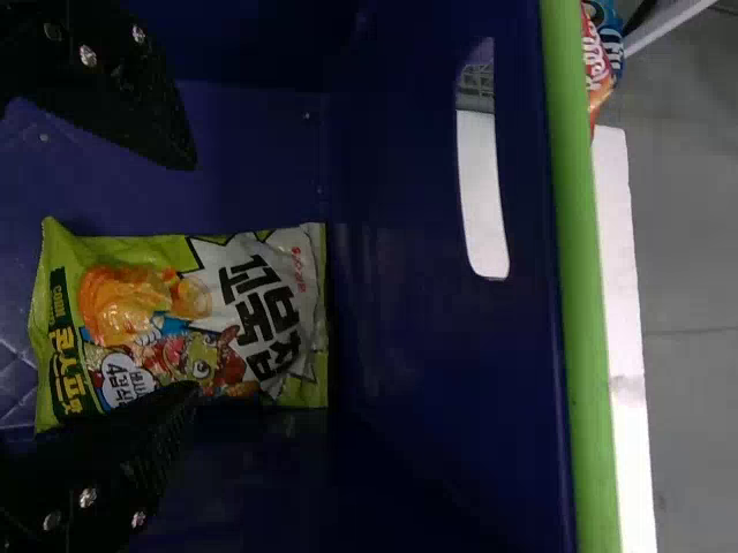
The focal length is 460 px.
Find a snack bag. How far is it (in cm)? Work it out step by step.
Location: (190, 324)
Endpoints: (29, 325), (324, 321)
Size in pixels = sqrt((324 - 29)**2 + (325 - 321)**2) = 295 px
Real size ~ 23.3 cm
Depth = focal length * real size / size in pixels = 460 * 23.3 / 295 = 36.3 cm
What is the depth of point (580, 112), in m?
0.16
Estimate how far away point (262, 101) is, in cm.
44.0
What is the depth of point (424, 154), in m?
0.26
